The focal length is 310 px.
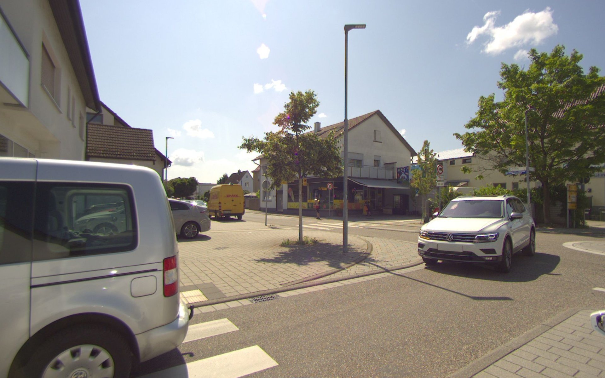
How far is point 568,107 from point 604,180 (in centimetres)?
1694

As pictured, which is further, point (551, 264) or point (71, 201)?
point (551, 264)

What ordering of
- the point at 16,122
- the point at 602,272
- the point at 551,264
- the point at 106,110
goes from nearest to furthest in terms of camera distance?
the point at 602,272, the point at 551,264, the point at 16,122, the point at 106,110

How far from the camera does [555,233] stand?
1373 cm

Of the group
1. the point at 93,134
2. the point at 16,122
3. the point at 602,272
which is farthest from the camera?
the point at 93,134

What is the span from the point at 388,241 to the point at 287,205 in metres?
24.4

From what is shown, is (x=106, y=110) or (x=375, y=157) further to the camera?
(x=375, y=157)

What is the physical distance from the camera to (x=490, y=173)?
35420mm

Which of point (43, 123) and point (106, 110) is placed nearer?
point (43, 123)

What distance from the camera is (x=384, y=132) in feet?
109

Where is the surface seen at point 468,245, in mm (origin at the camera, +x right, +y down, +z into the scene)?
(3462, 1112, 6581)

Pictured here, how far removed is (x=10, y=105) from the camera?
7.15 metres

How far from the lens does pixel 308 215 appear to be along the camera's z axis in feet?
90.8

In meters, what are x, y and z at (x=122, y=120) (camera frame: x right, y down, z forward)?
(-15.84, -5.94, 26.99)

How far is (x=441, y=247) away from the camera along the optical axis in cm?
691

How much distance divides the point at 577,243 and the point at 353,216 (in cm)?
1613

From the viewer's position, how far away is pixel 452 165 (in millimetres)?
39649

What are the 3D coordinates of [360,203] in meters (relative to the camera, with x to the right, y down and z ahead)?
(5.55, 1.20, 30.87)

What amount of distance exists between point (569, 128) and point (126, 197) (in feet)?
76.8

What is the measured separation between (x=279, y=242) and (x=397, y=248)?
3748 millimetres

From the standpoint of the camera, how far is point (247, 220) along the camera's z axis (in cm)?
2061

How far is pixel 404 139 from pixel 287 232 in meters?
25.4

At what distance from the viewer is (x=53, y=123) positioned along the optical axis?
1035 centimetres
